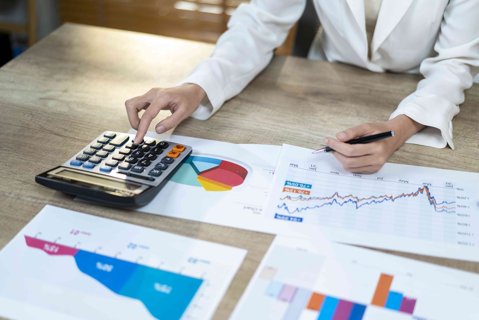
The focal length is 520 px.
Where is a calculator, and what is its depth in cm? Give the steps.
Pixel: (118, 170)
Opposite edges: (36, 181), (187, 157)
Span in pixels = sqrt((187 - 36)^2 + (181 - 157)^2) = 153 px
True span: about 18.6 cm
Depth = focal length * true span / span in pixels = 520 * 18.6 / 153 = 63.2 cm
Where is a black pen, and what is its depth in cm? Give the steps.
Pixel: (360, 141)
Opposite edges: (312, 152), (393, 132)
Span in pixels = sqrt((393 - 312)^2 + (152 - 132)^2) = 83 px
True span: about 10.5 cm
Depth = focal length * true span / span in pixels = 520 * 10.5 / 83 = 65.8 cm
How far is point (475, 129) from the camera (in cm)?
75.6
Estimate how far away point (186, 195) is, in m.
0.623
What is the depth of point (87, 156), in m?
0.649
